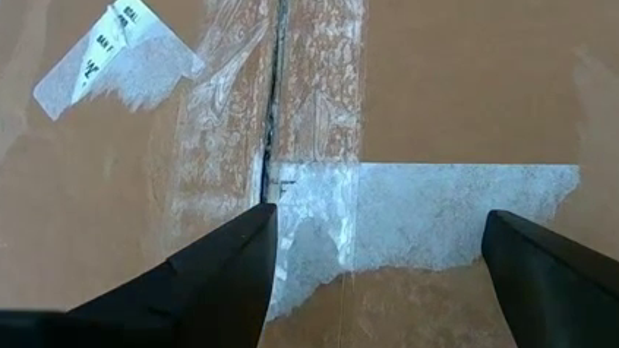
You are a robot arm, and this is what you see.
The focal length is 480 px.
Input: What's the range from the camera to the broad whitish strip at pixel (430, 218)? In inches, please. Format: JSON
Output: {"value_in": 4.7}
Input: Estimate the vertical offset, in the gripper's frame, from the end-effector axis to the torn label scrap at pixel (117, 56). In inches, please. Format: JSON Count up as positive.
Output: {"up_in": 1.3}
Input: What lateral offset separates the broad whitish strip at pixel (430, 218) from the gripper's fingertips? In inches, please. Format: JSON Use signs: + is left.
Output: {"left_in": -0.5}
Input: How far laterally do the gripper fingers have to travel to be aligned with the torn label scrap at pixel (117, 56)? In inches, please. Format: JSON Use signs: + is left.
Output: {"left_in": 3.0}
